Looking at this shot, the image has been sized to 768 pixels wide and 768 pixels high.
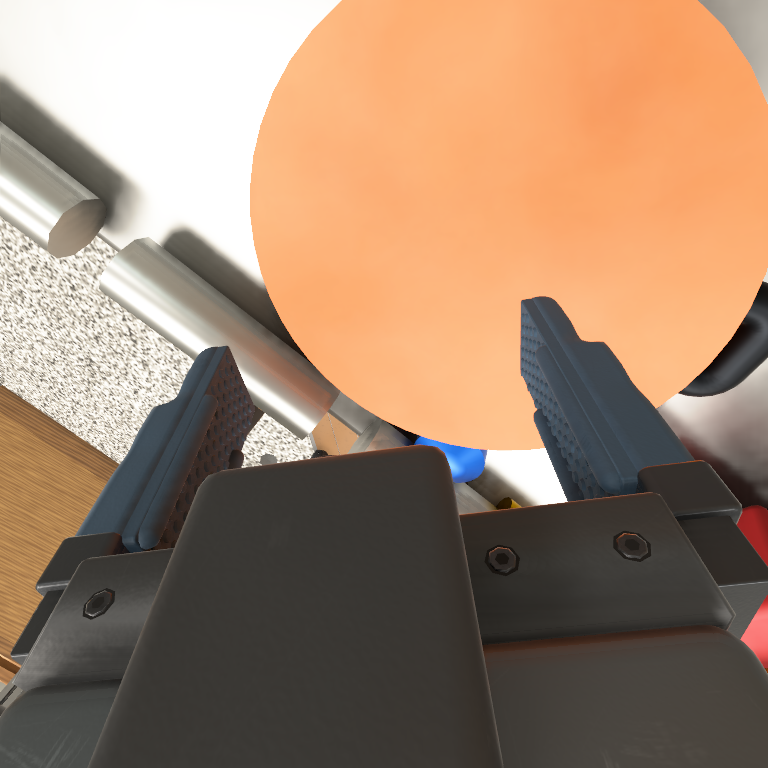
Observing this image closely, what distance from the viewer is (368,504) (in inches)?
1.97

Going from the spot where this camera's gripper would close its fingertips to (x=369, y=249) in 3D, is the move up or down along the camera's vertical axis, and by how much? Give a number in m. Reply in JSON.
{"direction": "up", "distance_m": 0.059}

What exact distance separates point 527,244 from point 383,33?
101 millimetres

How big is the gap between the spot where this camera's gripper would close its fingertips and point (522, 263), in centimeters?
9.8

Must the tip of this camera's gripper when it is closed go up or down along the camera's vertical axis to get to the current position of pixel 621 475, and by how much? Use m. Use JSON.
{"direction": "down", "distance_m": 0.026}

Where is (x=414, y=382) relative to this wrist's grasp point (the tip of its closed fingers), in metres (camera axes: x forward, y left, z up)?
(0.119, -0.020, -0.008)

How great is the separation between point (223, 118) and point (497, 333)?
26.9cm

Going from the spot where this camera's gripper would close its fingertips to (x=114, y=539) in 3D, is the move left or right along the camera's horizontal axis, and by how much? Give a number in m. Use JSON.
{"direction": "left", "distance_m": 0.052}

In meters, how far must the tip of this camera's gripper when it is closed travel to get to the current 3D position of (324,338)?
0.126

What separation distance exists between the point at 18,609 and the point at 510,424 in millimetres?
2607

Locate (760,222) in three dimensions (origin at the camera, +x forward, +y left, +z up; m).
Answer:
(0.176, -0.142, 0.061)

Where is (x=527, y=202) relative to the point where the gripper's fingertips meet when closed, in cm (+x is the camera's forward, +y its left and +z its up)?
(3.9, -6.3, 6.8)

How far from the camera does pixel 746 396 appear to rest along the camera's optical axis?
0.347 m

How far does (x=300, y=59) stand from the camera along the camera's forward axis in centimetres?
19.2

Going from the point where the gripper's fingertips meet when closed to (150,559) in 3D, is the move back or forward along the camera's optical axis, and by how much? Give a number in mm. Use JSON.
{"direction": "back", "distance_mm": 82}

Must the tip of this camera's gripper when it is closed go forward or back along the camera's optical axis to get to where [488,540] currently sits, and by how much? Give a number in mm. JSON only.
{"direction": "back", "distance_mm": 89}

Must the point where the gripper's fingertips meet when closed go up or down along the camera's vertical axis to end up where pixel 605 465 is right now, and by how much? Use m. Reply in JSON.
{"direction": "down", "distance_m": 0.025}

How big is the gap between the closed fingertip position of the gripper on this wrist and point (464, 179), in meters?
0.097

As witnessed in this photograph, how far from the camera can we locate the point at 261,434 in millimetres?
1997

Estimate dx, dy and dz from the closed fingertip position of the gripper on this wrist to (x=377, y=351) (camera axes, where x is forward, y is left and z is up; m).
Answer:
(0.113, 0.002, 0.010)
